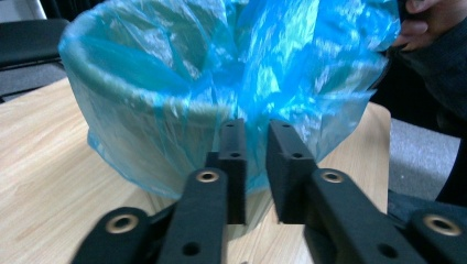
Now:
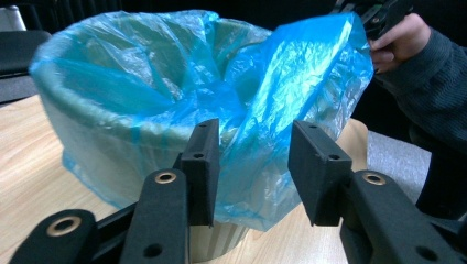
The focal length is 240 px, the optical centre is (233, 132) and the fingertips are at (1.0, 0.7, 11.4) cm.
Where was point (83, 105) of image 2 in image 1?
[108, 81]
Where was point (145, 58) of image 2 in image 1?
[167, 40]
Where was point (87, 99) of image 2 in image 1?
[112, 76]
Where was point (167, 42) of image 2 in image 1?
[189, 24]
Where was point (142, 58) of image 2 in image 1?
[163, 40]
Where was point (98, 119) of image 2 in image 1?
[123, 96]
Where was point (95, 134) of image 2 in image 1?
[120, 111]
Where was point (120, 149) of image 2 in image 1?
[143, 125]
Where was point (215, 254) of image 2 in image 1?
[235, 235]
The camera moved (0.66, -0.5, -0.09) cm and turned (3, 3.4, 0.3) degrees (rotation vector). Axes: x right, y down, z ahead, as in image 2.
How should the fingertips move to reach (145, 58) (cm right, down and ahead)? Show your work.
In image 1: (167, 40)
Lens distortion: small
Without the rotation = (167, 40) rotated by (-3, -3.4, -0.3) degrees = (152, 53)
Shift in x = 152 − 145 = 7 px, too small to triangulate
Depth ≈ 23.5 cm
Right of the camera = (x − centre x) × depth ÷ focal length = (145 − 233) × 23.5 ÷ 240 = -8.6 cm
Down from the camera = (y − centre y) × depth ÷ focal length = (58 − 132) × 23.5 ÷ 240 = -7.2 cm
Offset = (right, down, depth) − fingertips = (-8.6, -7.2, 23.5) − (1.0, 0.7, 11.4) = (-9.6, -7.9, 12.1) cm
Between the fingers? no
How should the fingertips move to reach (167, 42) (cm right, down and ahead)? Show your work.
In image 1: (189, 24)
Lens distortion: small
Without the rotation = (189, 24) rotated by (-3, -3.4, -0.3) degrees = (175, 38)
Shift in x = 175 − 167 = 8 px, too small to triangulate
Depth ≈ 24.9 cm
Right of the camera = (x − centre x) × depth ÷ focal length = (167 − 233) × 24.9 ÷ 240 = -6.8 cm
Down from the camera = (y − centre y) × depth ÷ focal length = (42 − 132) × 24.9 ÷ 240 = -9.3 cm
Offset = (right, down, depth) − fingertips = (-6.8, -9.3, 24.9) − (1.0, 0.7, 11.4) = (-7.8, -10.0, 13.5) cm
Between the fingers? no
